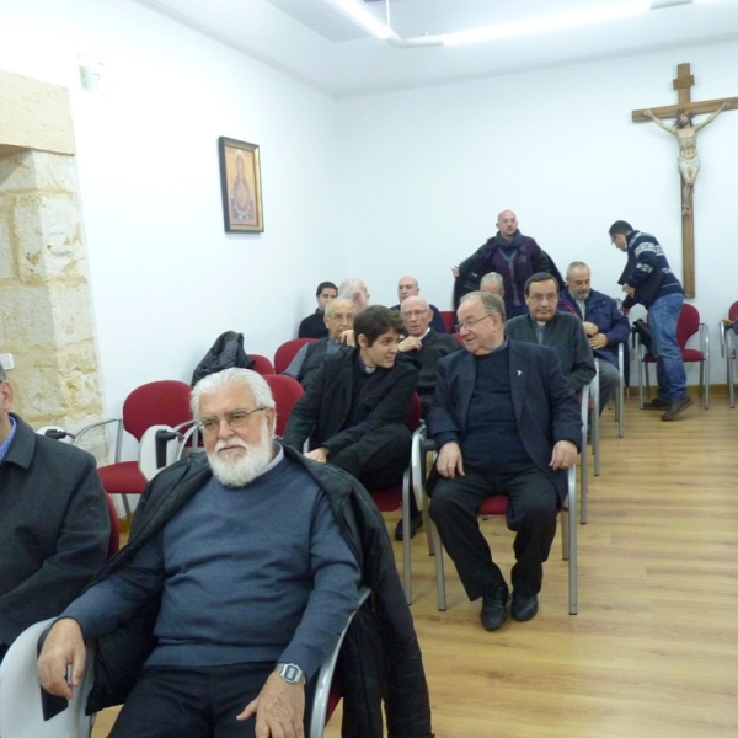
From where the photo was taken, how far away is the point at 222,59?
5.07m

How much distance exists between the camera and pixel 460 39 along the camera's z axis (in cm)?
529

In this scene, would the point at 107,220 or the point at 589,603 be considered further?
the point at 107,220

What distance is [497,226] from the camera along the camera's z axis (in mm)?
6098

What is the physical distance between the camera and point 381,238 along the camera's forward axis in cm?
700

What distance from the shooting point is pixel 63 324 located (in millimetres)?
3613

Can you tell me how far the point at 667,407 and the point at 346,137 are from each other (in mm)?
3775

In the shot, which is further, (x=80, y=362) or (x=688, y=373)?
(x=688, y=373)

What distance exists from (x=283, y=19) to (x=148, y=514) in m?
5.18

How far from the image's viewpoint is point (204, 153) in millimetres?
4852

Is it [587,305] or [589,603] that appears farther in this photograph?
[587,305]

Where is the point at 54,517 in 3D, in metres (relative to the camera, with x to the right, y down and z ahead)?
(-0.72, 0.34, 1.69)

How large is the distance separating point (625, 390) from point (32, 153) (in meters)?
4.92

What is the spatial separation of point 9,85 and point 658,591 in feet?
11.4

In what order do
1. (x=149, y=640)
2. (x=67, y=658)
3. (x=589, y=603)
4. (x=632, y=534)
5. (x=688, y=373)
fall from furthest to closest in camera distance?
(x=688, y=373) → (x=632, y=534) → (x=589, y=603) → (x=149, y=640) → (x=67, y=658)

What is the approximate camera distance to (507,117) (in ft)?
21.2

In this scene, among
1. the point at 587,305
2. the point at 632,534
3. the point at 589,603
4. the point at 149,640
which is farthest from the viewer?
the point at 587,305

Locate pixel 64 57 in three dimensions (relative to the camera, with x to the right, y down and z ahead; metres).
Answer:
(-1.52, -1.55, 3.67)

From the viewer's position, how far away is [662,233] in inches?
245

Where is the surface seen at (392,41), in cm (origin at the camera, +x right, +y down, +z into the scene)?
(18, -242, 543)

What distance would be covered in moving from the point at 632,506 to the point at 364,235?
408 centimetres

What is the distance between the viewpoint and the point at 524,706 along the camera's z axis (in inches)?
85.0

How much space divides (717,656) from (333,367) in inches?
68.7
